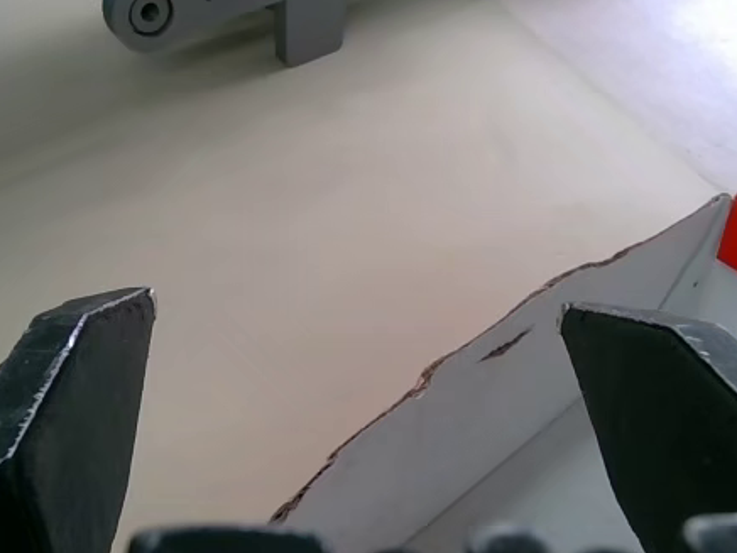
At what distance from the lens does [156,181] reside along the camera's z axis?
11.54 inches

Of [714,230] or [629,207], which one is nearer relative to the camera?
[714,230]

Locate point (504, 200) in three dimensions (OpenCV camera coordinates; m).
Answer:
(0.060, -0.034, 0.302)

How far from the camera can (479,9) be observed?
422 mm

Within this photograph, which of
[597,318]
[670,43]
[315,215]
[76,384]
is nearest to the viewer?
[76,384]

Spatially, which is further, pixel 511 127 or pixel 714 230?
pixel 511 127

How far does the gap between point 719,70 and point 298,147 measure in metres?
0.24

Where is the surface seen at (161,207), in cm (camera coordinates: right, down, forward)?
(-8.9, -3.0, 28.2)

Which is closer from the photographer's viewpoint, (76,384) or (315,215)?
(76,384)

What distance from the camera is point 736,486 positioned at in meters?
0.07

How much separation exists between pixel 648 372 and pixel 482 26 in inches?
14.34

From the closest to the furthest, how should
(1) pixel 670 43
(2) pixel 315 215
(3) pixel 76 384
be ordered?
1. (3) pixel 76 384
2. (2) pixel 315 215
3. (1) pixel 670 43

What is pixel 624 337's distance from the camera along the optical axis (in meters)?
0.09

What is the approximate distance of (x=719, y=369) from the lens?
0.238 feet

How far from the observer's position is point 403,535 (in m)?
0.20

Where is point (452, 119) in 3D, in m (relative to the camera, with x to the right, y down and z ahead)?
(0.042, -0.079, 0.342)

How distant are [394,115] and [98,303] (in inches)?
10.92

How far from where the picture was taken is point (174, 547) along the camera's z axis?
0.158 ft

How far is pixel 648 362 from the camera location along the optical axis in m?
0.08

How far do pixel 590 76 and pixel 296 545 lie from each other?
0.37 metres

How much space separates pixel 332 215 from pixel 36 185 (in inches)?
5.20

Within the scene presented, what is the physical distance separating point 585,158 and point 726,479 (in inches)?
10.88

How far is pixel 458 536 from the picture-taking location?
0.20 m
